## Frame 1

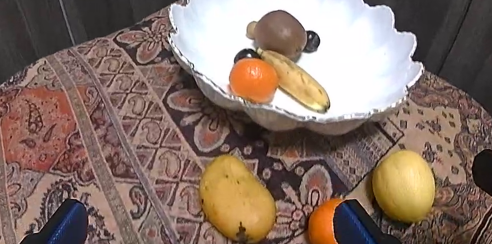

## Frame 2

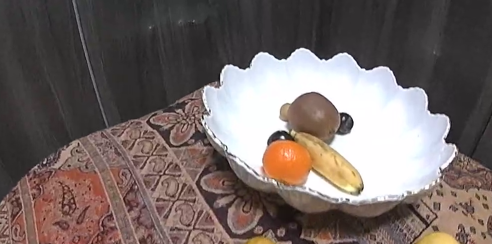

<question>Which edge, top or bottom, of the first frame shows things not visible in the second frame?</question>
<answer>Bottom</answer>
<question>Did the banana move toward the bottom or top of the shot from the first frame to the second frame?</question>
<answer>Bottom</answer>
